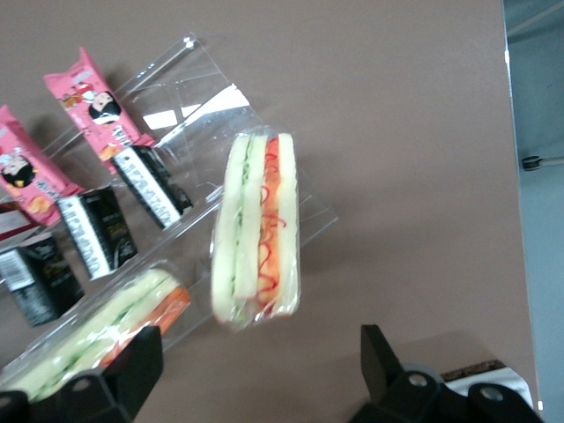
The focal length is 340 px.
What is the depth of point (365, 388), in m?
0.48
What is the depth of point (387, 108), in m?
0.43
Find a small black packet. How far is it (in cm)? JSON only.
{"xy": [139, 166], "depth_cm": 28.2}
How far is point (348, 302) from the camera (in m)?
0.46
